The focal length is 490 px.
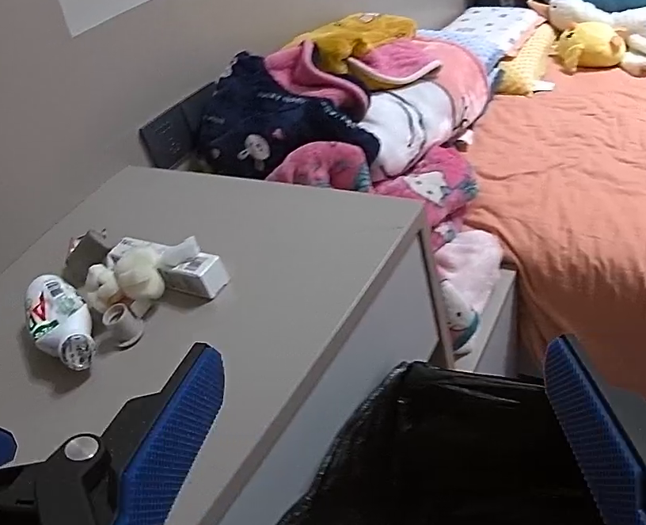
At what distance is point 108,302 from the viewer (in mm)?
397

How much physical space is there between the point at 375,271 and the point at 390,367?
10.5 cm

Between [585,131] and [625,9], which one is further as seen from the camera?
[625,9]

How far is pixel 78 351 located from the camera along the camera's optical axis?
355 mm

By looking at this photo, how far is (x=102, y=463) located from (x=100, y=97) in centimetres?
69.2

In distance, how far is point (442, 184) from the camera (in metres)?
0.761

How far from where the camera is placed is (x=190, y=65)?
0.754 m

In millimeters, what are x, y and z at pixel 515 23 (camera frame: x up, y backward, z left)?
(745, -1300, -590)

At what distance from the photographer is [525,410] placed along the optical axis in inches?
13.79

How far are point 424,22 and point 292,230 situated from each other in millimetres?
1217

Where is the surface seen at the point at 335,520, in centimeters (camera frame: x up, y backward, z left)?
(-21.4, -36.3, -0.4)

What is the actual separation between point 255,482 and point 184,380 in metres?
0.225

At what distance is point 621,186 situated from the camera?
0.775 metres

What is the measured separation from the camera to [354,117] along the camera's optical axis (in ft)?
2.264

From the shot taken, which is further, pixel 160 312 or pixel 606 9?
pixel 606 9

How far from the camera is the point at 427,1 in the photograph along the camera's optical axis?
1.362 meters

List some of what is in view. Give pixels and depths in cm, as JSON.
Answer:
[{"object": "bottle", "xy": [57, 312], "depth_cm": 40.2}, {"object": "bin", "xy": [460, 397], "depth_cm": 37.7}]

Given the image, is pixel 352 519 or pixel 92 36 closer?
pixel 352 519
